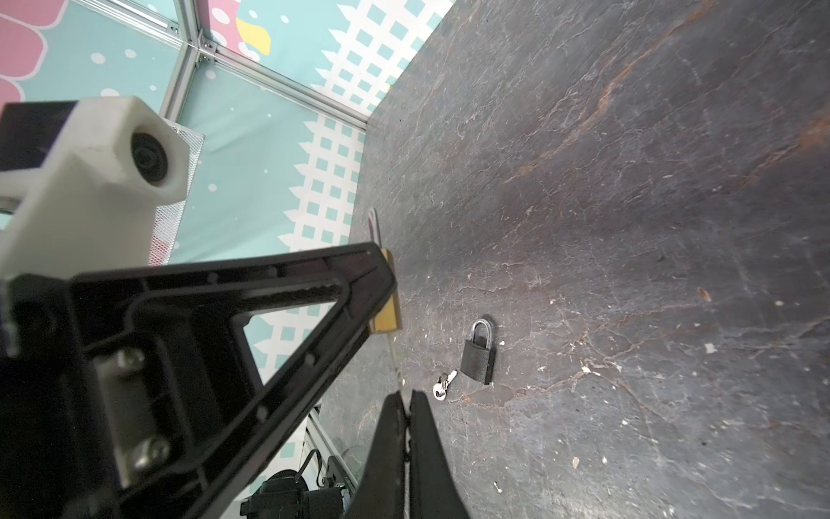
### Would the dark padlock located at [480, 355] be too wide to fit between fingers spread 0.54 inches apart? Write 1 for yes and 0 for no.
1

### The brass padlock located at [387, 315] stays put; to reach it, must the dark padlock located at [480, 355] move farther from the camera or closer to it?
Closer

